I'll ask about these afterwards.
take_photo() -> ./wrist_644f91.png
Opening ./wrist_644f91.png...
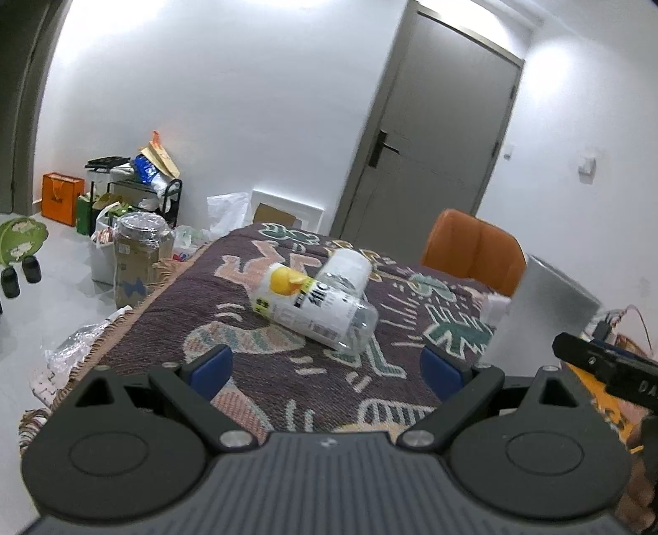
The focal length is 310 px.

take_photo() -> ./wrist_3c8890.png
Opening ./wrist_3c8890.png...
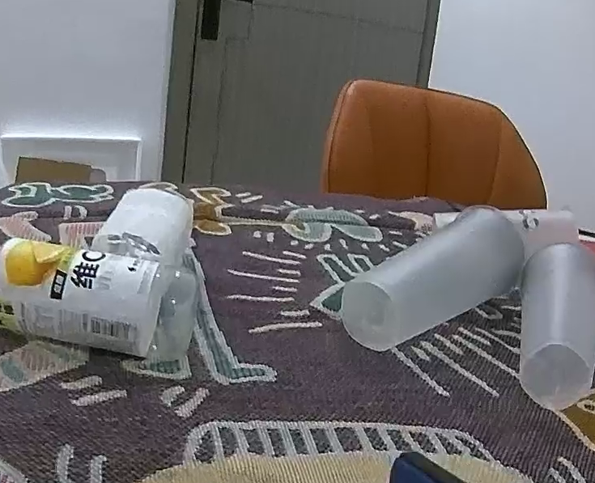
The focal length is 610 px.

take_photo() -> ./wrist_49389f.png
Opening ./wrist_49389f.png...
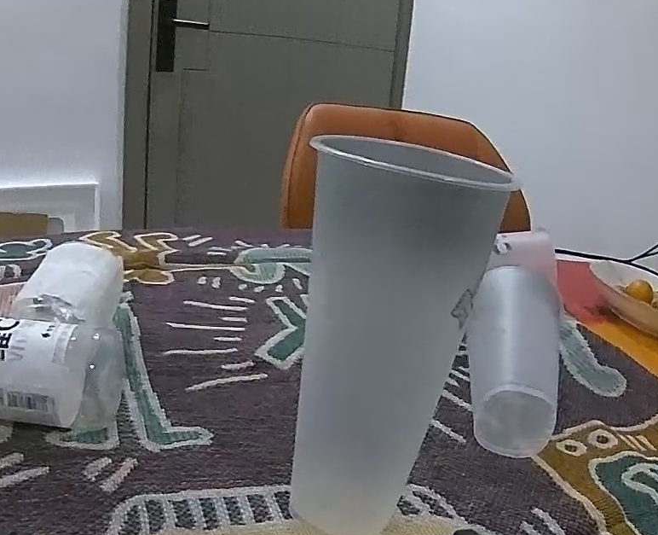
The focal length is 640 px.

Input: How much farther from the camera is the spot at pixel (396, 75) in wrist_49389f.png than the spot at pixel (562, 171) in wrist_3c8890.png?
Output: 0.635 m
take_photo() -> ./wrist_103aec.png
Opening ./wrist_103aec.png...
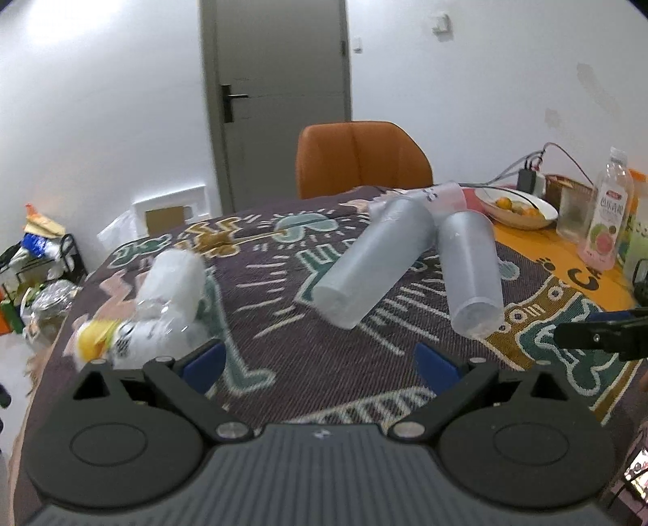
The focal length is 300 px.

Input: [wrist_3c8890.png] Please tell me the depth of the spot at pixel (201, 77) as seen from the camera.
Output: 1.826 m
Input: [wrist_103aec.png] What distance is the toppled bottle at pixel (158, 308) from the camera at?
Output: 0.242 m
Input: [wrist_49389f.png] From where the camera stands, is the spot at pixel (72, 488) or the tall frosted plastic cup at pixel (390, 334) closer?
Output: The tall frosted plastic cup at pixel (390, 334)
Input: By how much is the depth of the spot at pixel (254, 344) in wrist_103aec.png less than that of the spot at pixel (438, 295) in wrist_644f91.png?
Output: 0.295 m
